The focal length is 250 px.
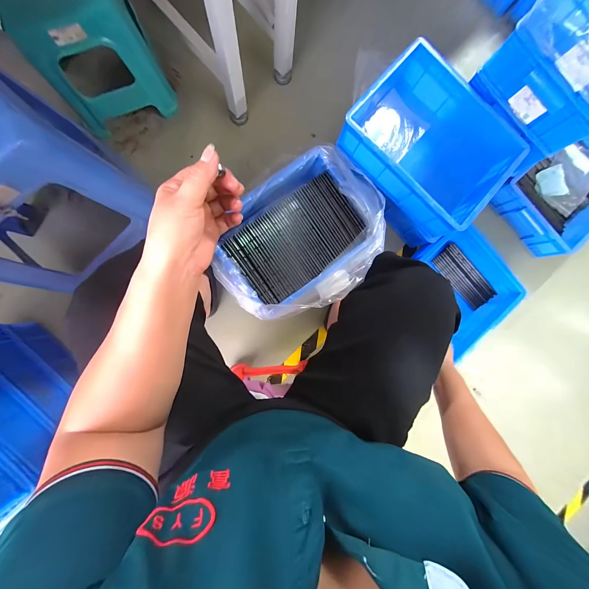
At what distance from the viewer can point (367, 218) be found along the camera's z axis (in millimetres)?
689

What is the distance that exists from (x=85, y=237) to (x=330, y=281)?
0.804 m

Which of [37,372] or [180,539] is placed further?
[37,372]

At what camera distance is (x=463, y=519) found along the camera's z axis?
17.4cm

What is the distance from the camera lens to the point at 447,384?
461 mm

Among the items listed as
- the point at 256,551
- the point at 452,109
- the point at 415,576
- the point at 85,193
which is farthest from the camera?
the point at 452,109

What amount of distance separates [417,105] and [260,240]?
61.7 cm

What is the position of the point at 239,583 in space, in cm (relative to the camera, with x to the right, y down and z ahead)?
(-3.2, 16.5, 14.1)

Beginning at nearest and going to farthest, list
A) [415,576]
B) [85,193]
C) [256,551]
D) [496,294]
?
1. [415,576]
2. [256,551]
3. [85,193]
4. [496,294]

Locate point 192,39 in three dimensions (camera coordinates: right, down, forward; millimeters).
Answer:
(-266, -667, 646)

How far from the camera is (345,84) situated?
76.0cm

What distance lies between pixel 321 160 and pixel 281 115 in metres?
0.254

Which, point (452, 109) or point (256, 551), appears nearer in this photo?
point (256, 551)

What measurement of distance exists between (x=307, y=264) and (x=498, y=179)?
0.548 meters

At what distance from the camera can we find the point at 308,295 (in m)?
0.679

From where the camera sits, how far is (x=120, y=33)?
1.808 ft

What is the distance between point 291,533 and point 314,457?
0.068 meters

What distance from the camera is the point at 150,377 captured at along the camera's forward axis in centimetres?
25.6

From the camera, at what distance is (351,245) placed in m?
0.671

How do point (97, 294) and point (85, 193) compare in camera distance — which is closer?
point (97, 294)

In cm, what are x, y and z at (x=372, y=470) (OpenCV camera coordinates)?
(6.8, 15.3, 21.5)

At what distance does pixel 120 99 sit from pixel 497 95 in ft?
3.358

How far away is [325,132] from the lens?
799mm
